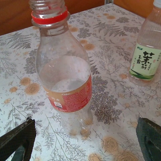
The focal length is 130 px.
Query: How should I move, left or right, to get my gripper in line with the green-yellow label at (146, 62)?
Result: right
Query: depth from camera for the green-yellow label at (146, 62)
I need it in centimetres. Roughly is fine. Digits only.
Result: 28
